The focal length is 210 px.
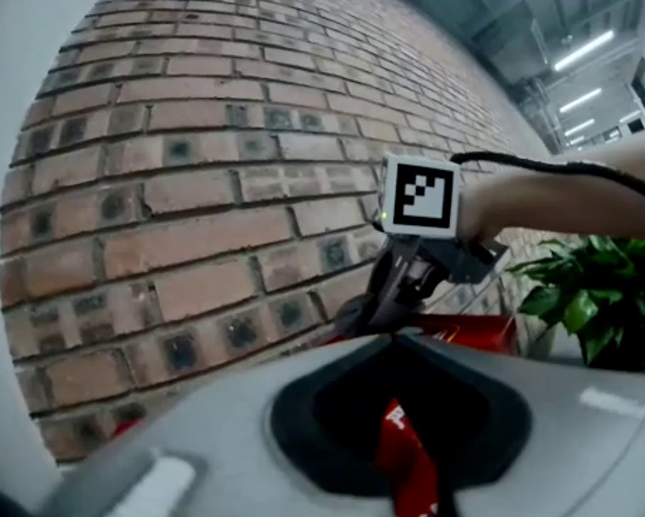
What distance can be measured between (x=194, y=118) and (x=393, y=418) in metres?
0.401

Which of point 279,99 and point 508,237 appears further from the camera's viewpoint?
point 508,237

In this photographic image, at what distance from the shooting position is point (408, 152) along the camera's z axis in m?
0.436

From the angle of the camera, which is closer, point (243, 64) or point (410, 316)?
point (410, 316)

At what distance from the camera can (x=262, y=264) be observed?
0.279 meters

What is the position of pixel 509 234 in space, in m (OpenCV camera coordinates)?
(0.705, -0.075, 0.608)

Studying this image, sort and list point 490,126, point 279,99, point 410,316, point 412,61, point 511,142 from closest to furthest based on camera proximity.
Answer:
point 410,316, point 279,99, point 412,61, point 490,126, point 511,142

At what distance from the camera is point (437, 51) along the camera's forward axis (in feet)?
2.513

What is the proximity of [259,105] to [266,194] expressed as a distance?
163 mm

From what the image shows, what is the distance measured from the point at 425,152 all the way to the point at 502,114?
5.449 ft

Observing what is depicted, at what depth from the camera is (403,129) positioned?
448 millimetres

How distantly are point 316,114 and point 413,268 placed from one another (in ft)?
1.096

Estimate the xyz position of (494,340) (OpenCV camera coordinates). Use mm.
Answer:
(127, 69, 127)

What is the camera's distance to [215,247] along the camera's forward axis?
0.260 metres

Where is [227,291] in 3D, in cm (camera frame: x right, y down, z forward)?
(-11.4, 3.9, 25.8)

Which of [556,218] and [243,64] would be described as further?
[243,64]

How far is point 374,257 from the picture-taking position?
1.136 ft

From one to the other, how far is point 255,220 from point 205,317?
5.20 inches

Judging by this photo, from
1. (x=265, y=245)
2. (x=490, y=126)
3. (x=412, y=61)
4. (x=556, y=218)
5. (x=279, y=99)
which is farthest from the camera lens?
(x=490, y=126)

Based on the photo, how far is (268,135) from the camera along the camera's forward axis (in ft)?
1.003

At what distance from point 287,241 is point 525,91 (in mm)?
4001

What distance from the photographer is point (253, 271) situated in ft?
0.897

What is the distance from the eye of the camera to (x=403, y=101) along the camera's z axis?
47.8 cm
